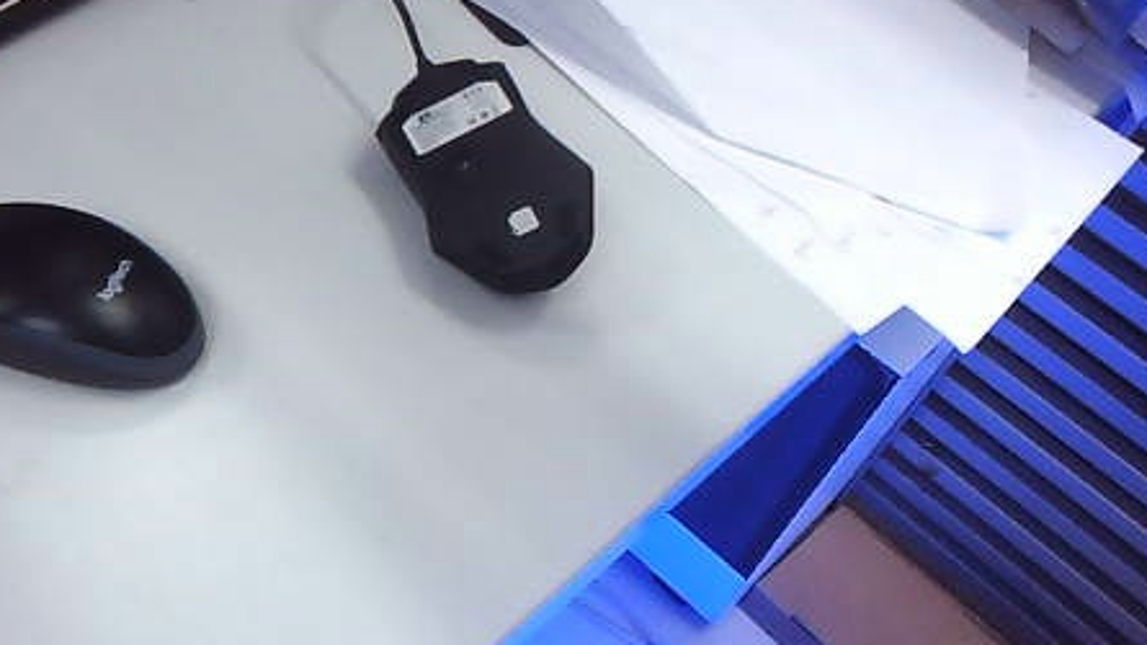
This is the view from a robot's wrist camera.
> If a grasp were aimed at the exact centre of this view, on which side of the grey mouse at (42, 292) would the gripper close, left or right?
right
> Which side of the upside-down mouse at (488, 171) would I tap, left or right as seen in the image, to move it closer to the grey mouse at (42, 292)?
right
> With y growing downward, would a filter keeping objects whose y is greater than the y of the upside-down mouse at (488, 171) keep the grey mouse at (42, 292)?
yes
